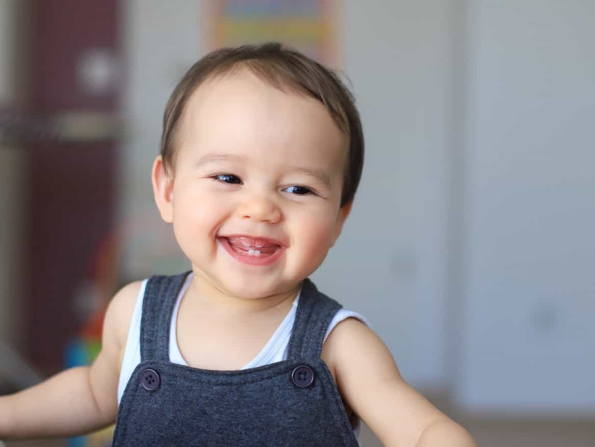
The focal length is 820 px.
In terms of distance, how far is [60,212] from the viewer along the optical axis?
3.64 metres

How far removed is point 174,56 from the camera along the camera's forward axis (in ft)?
11.5

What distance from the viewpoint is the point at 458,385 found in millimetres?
3181

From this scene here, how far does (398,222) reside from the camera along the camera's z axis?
351cm

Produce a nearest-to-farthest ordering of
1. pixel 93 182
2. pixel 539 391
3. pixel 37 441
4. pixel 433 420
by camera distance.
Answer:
pixel 433 420
pixel 37 441
pixel 539 391
pixel 93 182

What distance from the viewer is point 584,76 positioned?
120 inches

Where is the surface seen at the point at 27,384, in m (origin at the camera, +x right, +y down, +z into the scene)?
(-0.89, 0.53, 2.67)

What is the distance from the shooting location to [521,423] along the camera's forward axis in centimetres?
293

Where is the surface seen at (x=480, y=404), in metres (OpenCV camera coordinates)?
(0.69, 0.68, 3.09)

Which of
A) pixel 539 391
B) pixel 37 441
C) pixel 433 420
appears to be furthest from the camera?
pixel 539 391

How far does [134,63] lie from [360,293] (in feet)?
4.55

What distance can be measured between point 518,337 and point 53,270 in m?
2.04

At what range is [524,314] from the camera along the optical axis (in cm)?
307

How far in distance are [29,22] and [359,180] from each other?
10.1 feet

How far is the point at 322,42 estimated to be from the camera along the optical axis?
3478 millimetres

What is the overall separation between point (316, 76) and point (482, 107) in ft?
8.04

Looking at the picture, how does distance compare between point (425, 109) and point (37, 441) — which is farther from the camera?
point (425, 109)

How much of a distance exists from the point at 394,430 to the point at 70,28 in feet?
10.8

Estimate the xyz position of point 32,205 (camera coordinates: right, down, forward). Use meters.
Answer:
(-1.18, -0.08, 3.63)

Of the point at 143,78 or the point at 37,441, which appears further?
the point at 143,78

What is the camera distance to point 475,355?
3106mm

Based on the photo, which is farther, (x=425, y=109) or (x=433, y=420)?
(x=425, y=109)

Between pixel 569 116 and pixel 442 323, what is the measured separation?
3.36 ft
